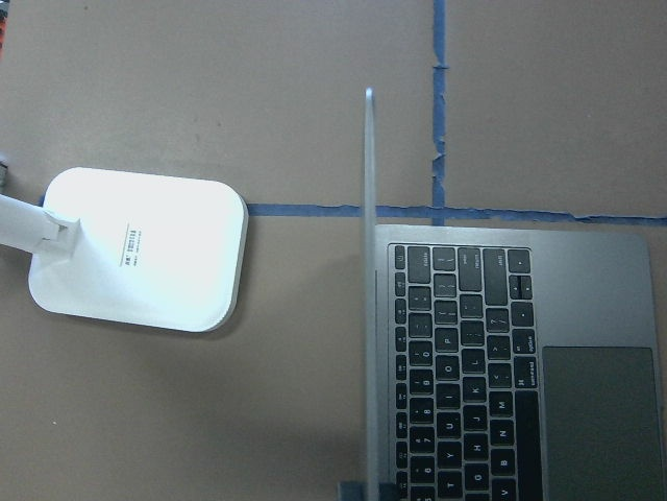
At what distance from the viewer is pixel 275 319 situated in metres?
0.382

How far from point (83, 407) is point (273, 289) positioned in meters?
0.177

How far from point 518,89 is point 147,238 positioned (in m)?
0.323

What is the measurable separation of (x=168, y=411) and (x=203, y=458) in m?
0.045

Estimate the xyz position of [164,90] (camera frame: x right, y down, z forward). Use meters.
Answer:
(-0.149, -0.143, 0.426)

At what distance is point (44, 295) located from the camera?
391mm

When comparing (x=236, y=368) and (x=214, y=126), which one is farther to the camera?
(x=214, y=126)

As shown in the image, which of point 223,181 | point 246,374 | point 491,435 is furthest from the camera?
point 223,181

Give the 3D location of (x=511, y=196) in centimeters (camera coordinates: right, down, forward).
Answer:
(13.9, -4.4, 38.0)

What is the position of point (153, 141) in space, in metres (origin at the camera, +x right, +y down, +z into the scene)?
(-0.156, -0.097, 0.419)

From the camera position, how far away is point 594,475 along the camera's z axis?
1.068 feet

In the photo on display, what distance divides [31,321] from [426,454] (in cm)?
33.1

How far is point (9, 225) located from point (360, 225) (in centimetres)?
25.1

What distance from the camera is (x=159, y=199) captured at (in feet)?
1.282

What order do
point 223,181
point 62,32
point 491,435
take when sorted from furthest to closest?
point 62,32, point 223,181, point 491,435

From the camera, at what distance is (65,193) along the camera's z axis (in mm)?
398

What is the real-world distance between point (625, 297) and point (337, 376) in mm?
219

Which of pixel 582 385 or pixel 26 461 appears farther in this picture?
pixel 26 461

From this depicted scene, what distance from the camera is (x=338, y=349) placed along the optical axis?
373mm

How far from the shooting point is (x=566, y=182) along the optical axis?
378 millimetres

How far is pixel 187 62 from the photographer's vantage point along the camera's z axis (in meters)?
0.428

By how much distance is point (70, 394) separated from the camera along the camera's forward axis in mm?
388

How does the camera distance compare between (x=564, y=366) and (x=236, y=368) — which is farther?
(x=236, y=368)
